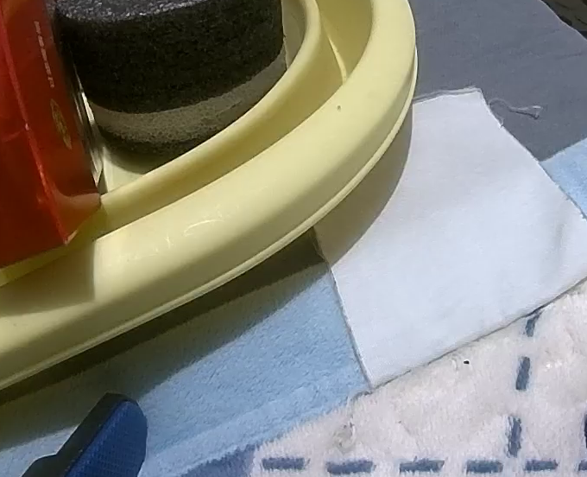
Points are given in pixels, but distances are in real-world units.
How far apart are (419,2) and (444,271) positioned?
0.14m

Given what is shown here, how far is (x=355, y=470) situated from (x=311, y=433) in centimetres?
1.2

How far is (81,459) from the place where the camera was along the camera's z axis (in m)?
0.08

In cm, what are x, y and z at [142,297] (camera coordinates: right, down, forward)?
(-2.9, 1.1, 9.7)

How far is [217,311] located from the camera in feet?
0.40

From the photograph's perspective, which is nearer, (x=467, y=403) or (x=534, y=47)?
(x=467, y=403)

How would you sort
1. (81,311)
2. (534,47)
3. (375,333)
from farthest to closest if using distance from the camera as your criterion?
(534,47) > (375,333) > (81,311)

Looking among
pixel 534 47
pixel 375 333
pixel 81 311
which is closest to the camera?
pixel 81 311

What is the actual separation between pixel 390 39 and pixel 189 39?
2.03 inches

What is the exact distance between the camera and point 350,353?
0.11m

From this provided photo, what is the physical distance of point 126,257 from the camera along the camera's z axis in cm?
9.6

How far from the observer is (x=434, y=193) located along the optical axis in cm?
13.6

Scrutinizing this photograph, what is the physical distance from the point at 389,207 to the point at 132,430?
0.269 ft

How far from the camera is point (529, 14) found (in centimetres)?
20.4

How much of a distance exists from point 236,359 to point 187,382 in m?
0.01

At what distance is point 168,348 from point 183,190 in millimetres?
36

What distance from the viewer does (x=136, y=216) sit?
0.11 metres

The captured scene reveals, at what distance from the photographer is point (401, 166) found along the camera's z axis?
144 mm

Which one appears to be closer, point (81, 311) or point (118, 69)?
point (81, 311)

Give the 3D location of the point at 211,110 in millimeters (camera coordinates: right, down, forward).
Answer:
(-23, -34, 140)

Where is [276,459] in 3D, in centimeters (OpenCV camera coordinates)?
(-0.4, 4.4, 10.0)

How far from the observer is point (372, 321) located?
11.6 centimetres

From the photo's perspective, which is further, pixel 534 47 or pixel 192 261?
pixel 534 47
